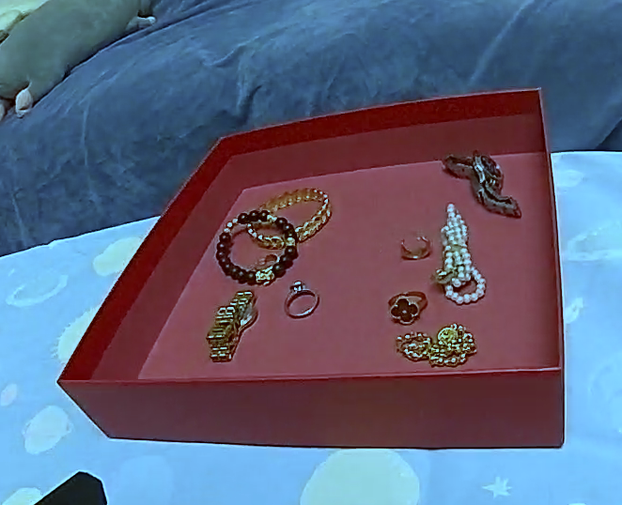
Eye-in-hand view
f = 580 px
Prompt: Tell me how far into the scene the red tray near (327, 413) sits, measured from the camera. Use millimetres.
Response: 226 millimetres.

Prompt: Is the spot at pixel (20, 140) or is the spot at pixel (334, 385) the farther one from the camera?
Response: The spot at pixel (20, 140).

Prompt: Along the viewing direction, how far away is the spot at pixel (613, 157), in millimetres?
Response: 351 millimetres.

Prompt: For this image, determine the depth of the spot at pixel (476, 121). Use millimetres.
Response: 376 millimetres.

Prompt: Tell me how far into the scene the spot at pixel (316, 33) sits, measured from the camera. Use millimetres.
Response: 842 millimetres.

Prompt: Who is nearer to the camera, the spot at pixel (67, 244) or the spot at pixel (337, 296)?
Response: The spot at pixel (337, 296).

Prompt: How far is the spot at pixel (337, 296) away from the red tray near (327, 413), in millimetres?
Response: 108 millimetres.

